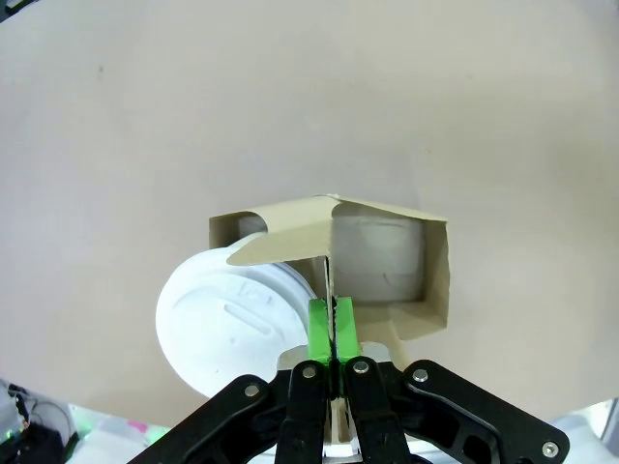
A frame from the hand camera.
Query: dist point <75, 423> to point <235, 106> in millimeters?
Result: 626 millimeters.
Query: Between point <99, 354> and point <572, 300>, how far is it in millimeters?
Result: 564 millimeters.
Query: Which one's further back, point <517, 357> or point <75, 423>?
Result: Point <75, 423>.
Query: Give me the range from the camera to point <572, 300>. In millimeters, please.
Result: 319 millimeters.
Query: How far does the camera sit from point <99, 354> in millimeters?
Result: 358 millimeters.
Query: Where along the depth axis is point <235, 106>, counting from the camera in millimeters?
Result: 330 millimeters.
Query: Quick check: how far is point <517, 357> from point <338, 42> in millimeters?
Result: 390 millimeters.
